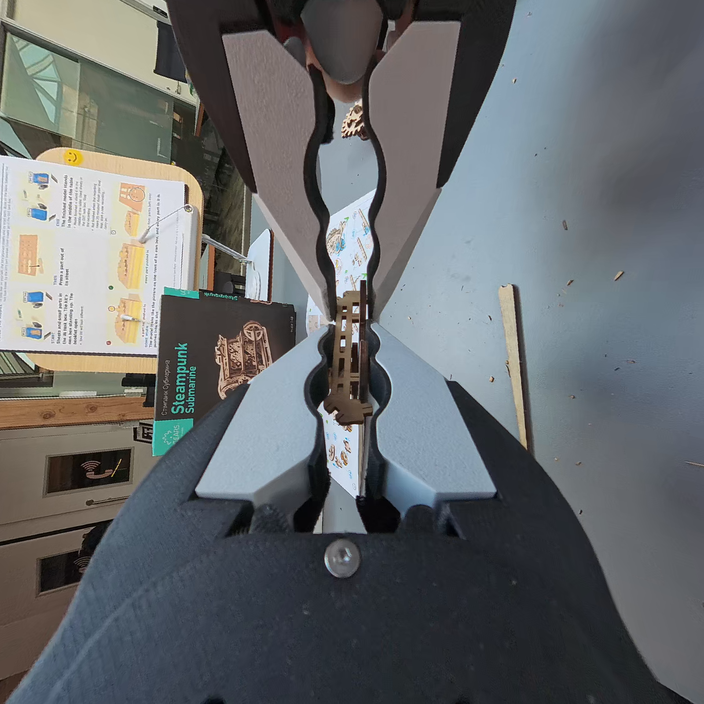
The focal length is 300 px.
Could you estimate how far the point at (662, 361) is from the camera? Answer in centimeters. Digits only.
12.0
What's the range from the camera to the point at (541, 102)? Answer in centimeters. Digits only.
16.4
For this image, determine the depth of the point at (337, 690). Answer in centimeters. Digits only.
3.8
